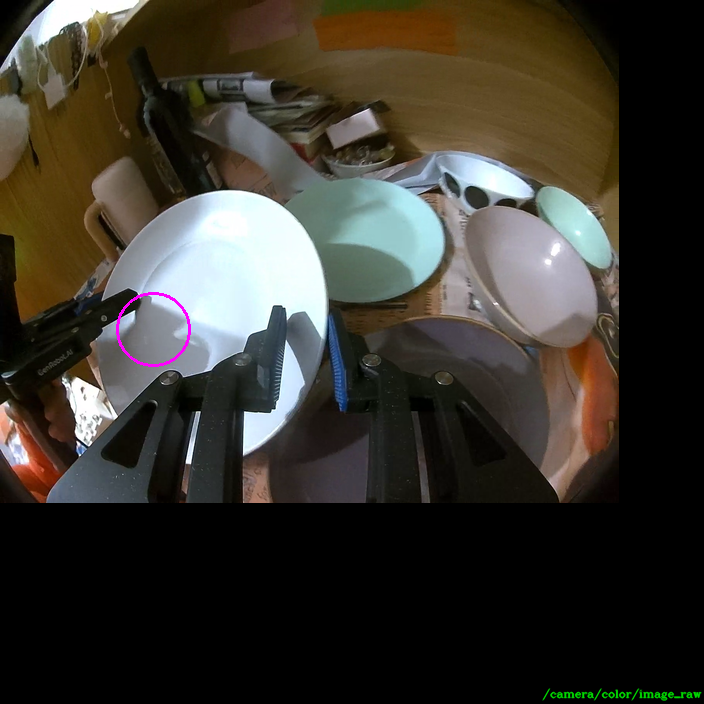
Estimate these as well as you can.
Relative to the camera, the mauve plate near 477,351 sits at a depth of 12.2 cm.
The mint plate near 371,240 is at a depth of 24.4 cm.
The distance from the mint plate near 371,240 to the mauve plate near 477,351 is 15.5 cm.
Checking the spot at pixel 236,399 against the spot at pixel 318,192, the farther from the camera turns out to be the spot at pixel 318,192.
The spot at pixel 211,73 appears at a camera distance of 35.9 cm.
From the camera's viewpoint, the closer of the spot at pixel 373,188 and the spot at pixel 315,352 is the spot at pixel 315,352.
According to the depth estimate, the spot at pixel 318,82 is 31.3 cm from the camera.
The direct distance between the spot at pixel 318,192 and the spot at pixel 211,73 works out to 36.4 cm.
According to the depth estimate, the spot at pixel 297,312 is 12.0 cm from the camera.
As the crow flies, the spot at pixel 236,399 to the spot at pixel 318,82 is 41.3 cm.
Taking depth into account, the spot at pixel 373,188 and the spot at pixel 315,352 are 24.6 cm apart.
